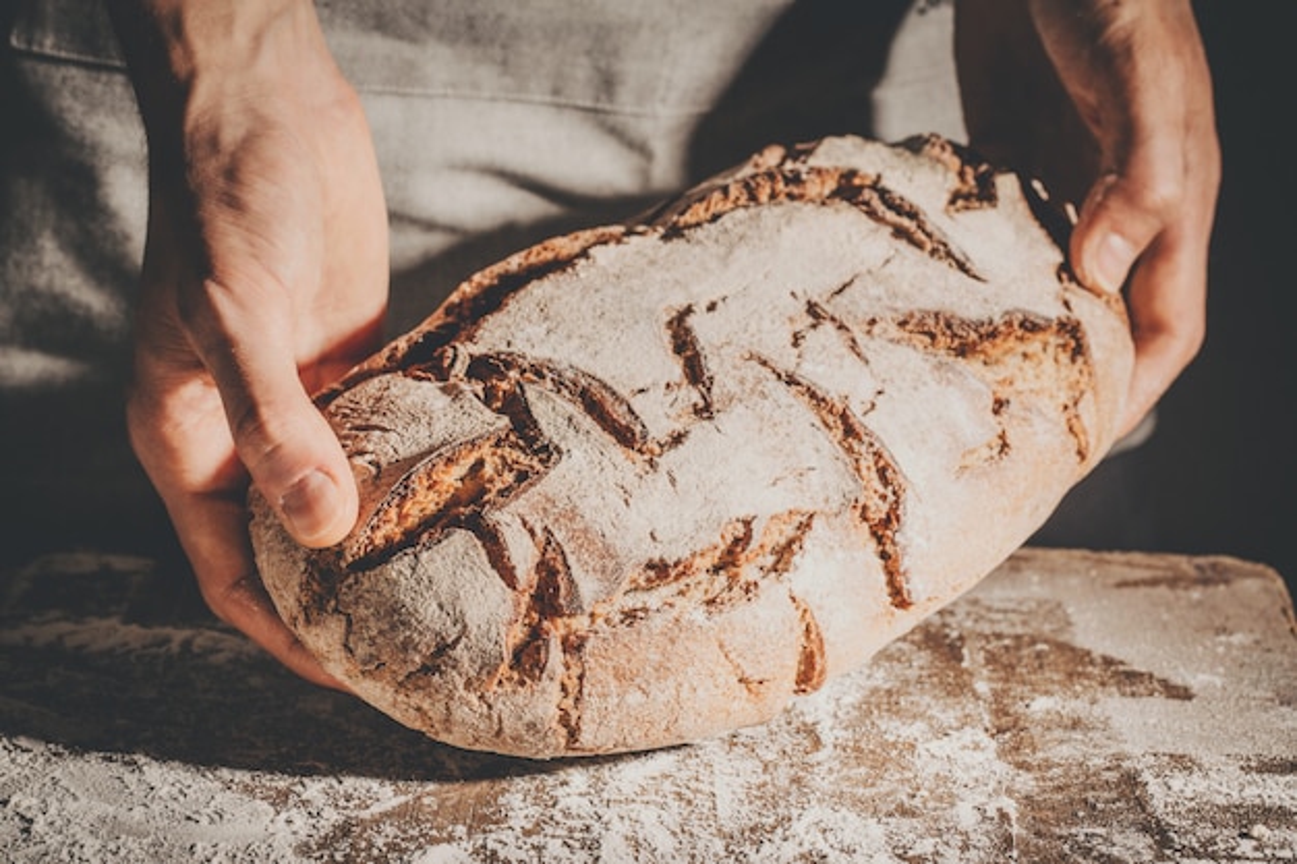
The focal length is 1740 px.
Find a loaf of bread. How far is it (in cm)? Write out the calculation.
Location: (705, 454)
Endpoints: (301, 635), (1115, 299)
Apparent size = sqrt((1115 - 301)^2 + (635 - 299)^2) = 881 px
Actual size ≈ 29.0 cm
Depth = focal length * actual size / apparent size = 1740 * 29.0 / 881 = 57.3 cm
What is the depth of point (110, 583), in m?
0.71
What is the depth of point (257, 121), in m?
0.60
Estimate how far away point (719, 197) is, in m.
0.65
